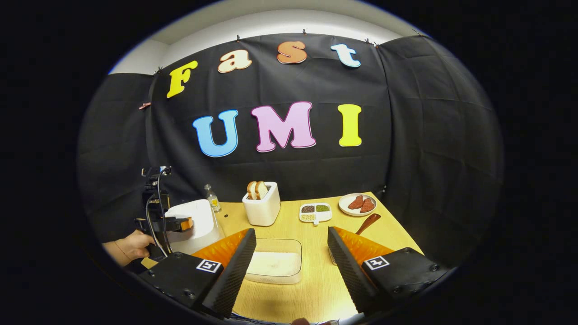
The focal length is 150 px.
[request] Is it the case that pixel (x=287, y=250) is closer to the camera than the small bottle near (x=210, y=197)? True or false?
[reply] true
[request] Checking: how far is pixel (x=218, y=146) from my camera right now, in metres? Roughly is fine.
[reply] 0.83 m
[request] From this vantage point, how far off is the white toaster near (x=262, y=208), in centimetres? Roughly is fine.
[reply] 59 cm
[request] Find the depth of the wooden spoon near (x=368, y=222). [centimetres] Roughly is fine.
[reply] 33 cm
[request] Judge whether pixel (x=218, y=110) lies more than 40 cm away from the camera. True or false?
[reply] true
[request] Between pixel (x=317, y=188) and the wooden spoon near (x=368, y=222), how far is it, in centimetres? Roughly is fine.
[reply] 60 cm
